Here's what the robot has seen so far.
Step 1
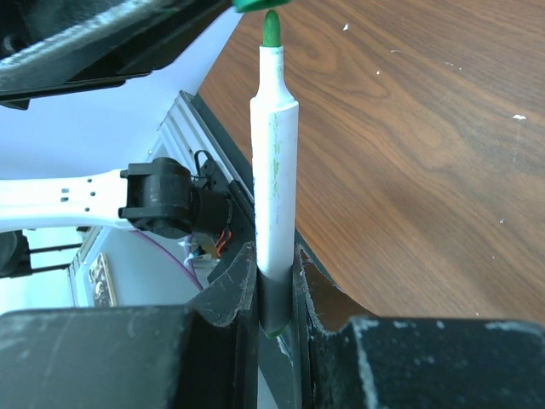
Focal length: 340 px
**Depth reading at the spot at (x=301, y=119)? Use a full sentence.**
The camera's distance to the spot at (x=301, y=119) comes out to 17.1 inches.

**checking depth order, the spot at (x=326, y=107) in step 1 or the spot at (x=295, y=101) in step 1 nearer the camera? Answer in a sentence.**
Comparing the spot at (x=326, y=107) in step 1 with the spot at (x=295, y=101) in step 1, the nearer to the camera is the spot at (x=295, y=101) in step 1.

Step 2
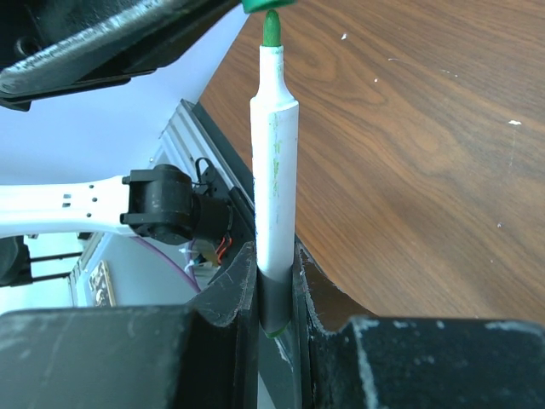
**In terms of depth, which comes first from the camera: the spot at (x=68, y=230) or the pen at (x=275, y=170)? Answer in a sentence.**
Of the spot at (x=68, y=230) and the pen at (x=275, y=170), the lower depth value goes to the pen at (x=275, y=170).

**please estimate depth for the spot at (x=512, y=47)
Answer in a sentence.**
Along the camera's viewing axis, the spot at (x=512, y=47) is 11.5 inches out.

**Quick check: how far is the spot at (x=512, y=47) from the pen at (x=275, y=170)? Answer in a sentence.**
Going straight from the spot at (x=512, y=47) to the pen at (x=275, y=170) covers 12.5 inches.

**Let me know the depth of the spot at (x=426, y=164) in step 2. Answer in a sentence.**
Judging by eye, the spot at (x=426, y=164) in step 2 is 12.7 inches from the camera.

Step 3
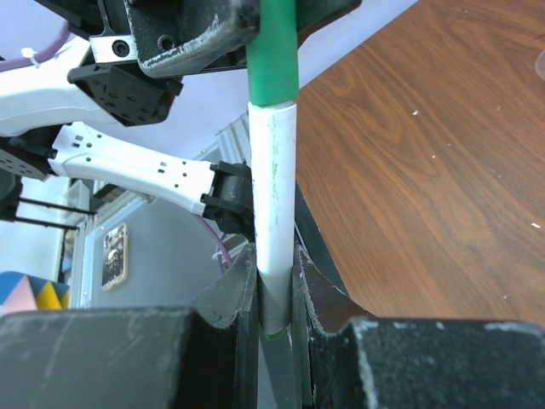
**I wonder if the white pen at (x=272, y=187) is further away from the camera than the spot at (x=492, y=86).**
nope

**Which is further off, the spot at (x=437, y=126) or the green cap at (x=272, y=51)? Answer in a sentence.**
Between the spot at (x=437, y=126) and the green cap at (x=272, y=51), the object deeper in the scene is the spot at (x=437, y=126).

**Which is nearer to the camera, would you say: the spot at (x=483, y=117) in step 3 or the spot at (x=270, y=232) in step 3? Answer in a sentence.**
For the spot at (x=483, y=117) in step 3 versus the spot at (x=270, y=232) in step 3, closer to the camera is the spot at (x=270, y=232) in step 3.

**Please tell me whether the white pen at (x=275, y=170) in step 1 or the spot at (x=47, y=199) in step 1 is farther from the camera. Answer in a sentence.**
Of the pair the white pen at (x=275, y=170) in step 1 and the spot at (x=47, y=199) in step 1, the one farther out is the spot at (x=47, y=199) in step 1.

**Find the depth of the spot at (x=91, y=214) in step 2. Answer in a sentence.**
Looking through the camera, the spot at (x=91, y=214) in step 2 is about 14.6 inches away.

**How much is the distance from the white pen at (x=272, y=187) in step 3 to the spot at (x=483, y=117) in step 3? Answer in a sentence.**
The direct distance between the white pen at (x=272, y=187) in step 3 and the spot at (x=483, y=117) in step 3 works out to 18.6 inches.

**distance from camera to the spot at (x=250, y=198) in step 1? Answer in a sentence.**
The depth of the spot at (x=250, y=198) in step 1 is 18.8 inches.

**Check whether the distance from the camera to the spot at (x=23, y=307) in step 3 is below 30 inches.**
nope

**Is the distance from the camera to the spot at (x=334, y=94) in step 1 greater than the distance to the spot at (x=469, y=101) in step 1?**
yep

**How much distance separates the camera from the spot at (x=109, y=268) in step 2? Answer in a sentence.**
The spot at (x=109, y=268) in step 2 appears at a camera distance of 28.9 inches.

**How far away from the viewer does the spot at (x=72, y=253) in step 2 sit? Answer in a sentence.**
The range from the camera to the spot at (x=72, y=253) in step 2 is 98.9 inches.

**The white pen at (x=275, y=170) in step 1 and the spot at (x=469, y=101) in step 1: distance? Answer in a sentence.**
The distance of the white pen at (x=275, y=170) in step 1 from the spot at (x=469, y=101) in step 1 is about 11.4 inches.

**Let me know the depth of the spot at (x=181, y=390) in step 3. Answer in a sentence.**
The spot at (x=181, y=390) in step 3 is at a depth of 1.4 inches.

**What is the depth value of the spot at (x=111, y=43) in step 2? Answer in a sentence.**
Relative to the camera, the spot at (x=111, y=43) in step 2 sits at a depth of 3.4 inches.

